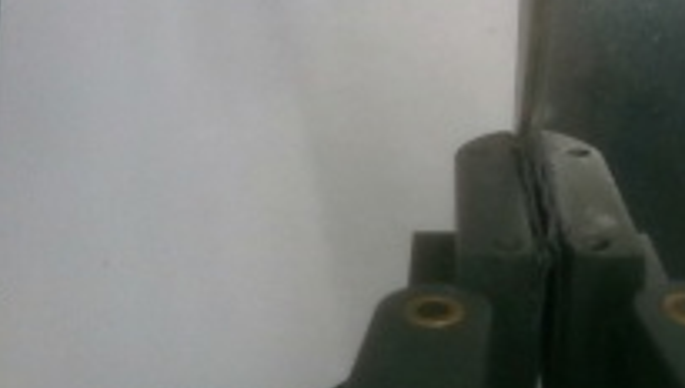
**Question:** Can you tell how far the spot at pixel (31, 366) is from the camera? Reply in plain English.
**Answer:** Depth: 18 cm.

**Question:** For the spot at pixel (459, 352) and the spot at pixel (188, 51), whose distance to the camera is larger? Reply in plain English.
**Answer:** Farther: the spot at pixel (188, 51)

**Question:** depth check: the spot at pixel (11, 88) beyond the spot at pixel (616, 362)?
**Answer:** Yes

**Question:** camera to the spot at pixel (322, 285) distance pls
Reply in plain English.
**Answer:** About 19 cm.

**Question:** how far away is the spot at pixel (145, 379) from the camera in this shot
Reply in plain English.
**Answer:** I'd say 18 cm.

